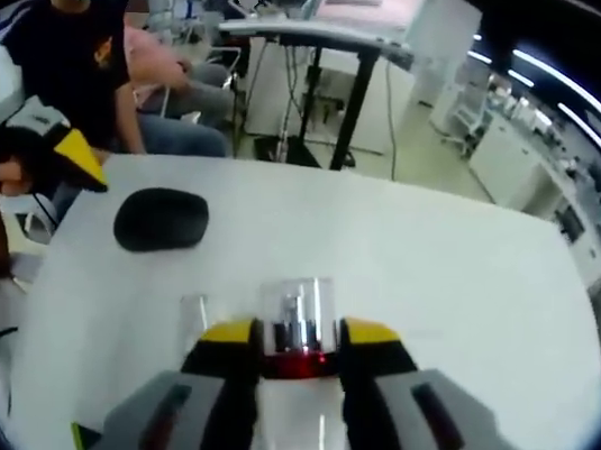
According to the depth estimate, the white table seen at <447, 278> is 23 centimetres from the camera.
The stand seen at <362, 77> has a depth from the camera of 46 centimetres.
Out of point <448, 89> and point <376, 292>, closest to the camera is point <376, 292>.
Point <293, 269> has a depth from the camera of 20 centimetres.
